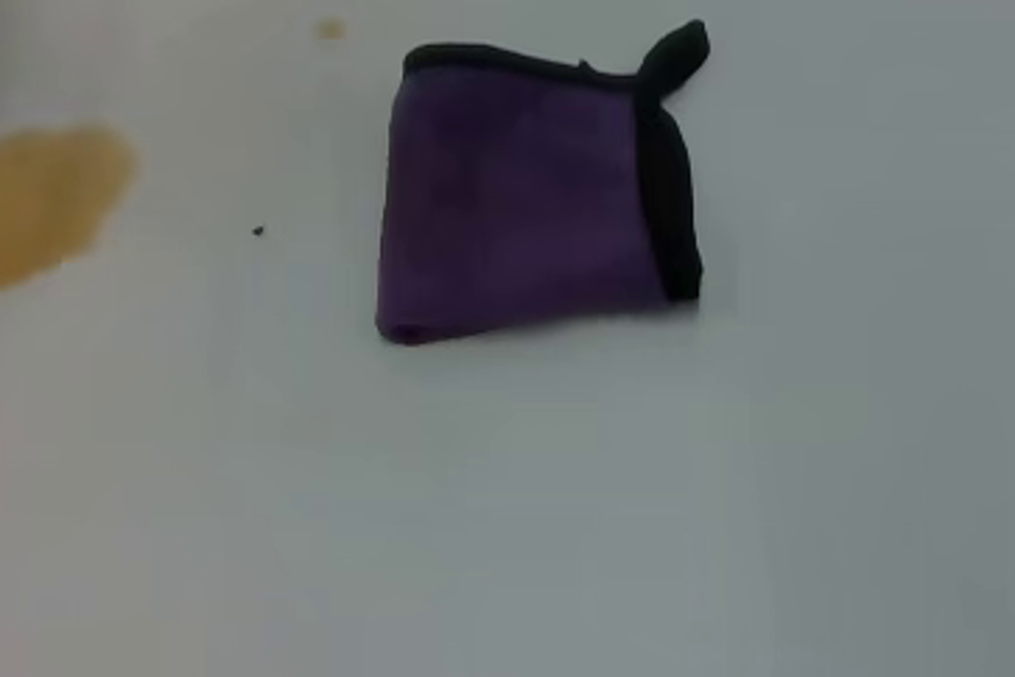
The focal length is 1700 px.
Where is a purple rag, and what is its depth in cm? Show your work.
Pixel: (527, 197)
Opposite edges: (387, 197), (688, 170)
Size in the image = sqrt((688 - 387)^2 + (197 - 170)^2) = 302 px
Physical size: about 10.3 cm
Distance = focal length * physical size / size in the image = 1700 * 10.3 / 302 = 58.0 cm
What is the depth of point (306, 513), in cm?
52.9
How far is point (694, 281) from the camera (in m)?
0.567
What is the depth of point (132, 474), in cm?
53.5
